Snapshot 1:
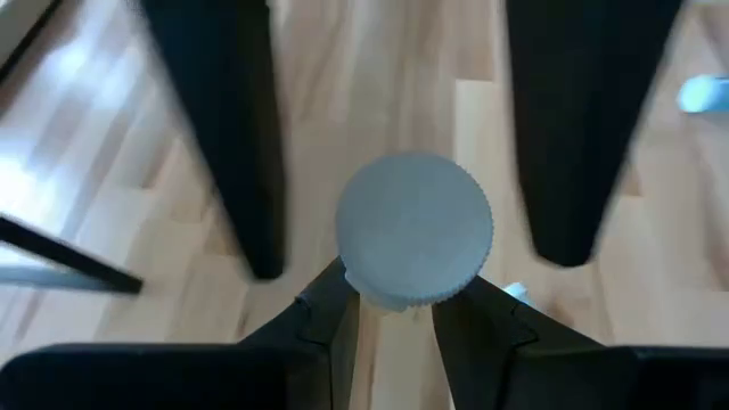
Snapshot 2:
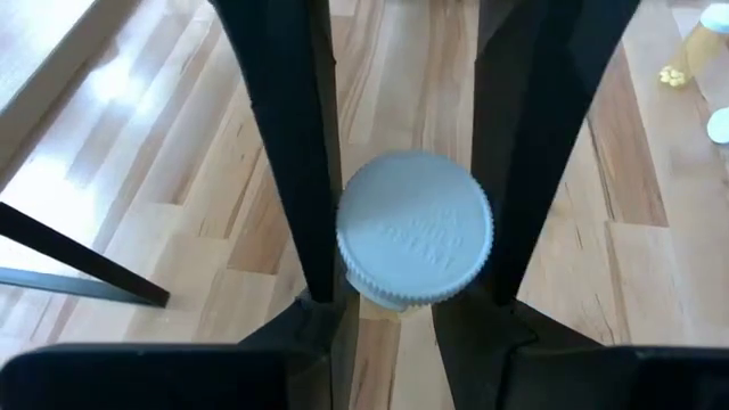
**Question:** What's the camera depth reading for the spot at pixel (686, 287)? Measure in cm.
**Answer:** 23.2

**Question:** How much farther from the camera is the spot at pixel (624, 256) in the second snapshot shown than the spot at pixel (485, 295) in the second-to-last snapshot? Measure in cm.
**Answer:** 16.6

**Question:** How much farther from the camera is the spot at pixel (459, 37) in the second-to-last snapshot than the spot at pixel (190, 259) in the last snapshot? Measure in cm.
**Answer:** 7.2

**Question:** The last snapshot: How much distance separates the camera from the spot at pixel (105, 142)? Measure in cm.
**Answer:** 32.1

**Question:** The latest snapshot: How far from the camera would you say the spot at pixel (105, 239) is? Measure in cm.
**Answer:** 27.4

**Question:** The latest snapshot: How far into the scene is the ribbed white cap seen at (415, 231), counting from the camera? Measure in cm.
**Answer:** 6.6

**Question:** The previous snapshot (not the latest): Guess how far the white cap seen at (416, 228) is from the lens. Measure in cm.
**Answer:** 6.6

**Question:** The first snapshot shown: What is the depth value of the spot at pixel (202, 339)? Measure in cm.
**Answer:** 22.5

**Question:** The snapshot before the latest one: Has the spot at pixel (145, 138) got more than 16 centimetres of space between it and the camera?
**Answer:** yep

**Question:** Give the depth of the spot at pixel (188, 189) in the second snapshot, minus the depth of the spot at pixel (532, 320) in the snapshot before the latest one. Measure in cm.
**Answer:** 22.5

